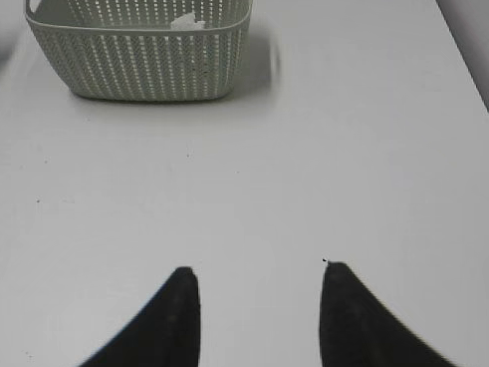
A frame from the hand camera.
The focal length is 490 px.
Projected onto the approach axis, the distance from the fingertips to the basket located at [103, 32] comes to 34.0 cm.
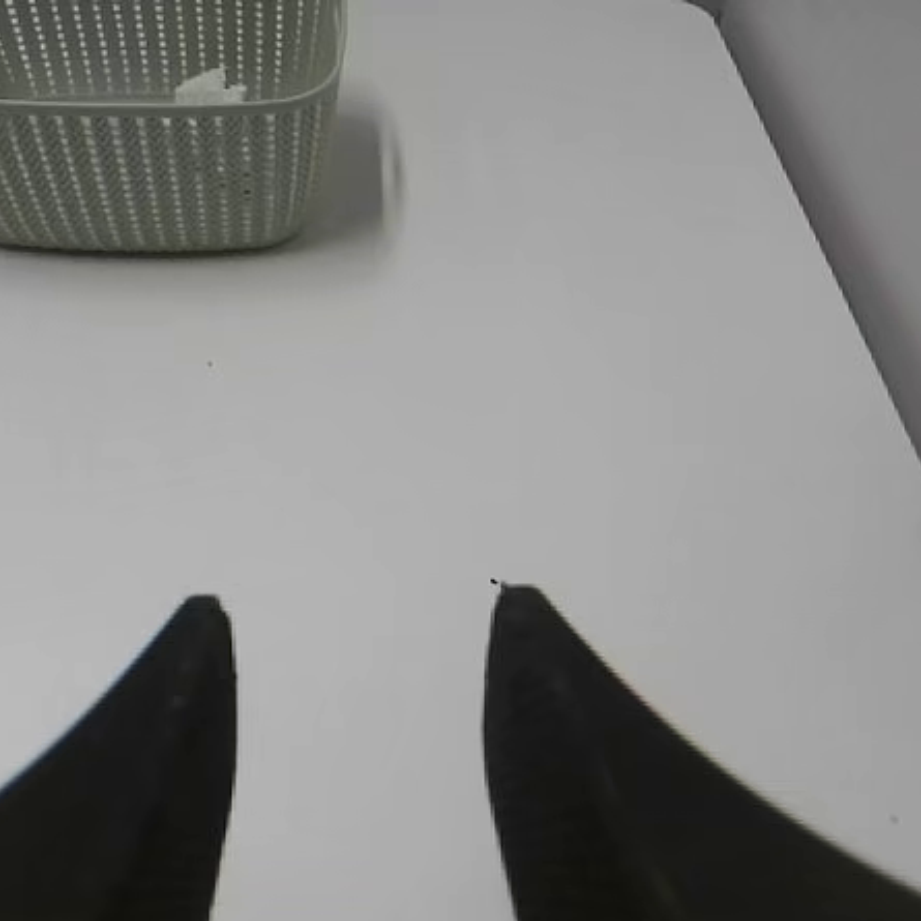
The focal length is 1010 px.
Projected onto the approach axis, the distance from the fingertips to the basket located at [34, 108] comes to 34.1 cm.
